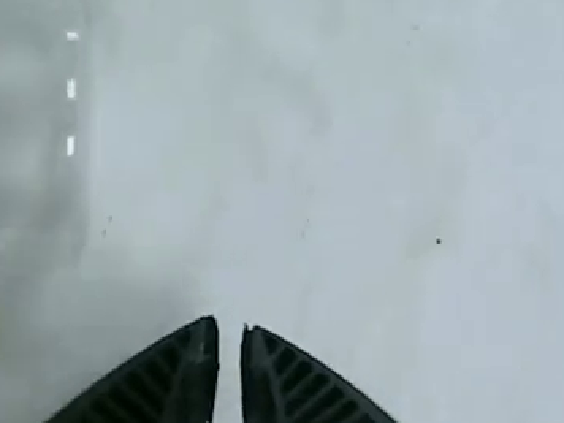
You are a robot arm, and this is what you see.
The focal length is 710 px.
lens-to-point at (x=362, y=105) distance:
18.0 centimetres
the point at (x=515, y=60) camera depth:
19.4 centimetres
depth to the point at (x=347, y=246):
17.5 centimetres
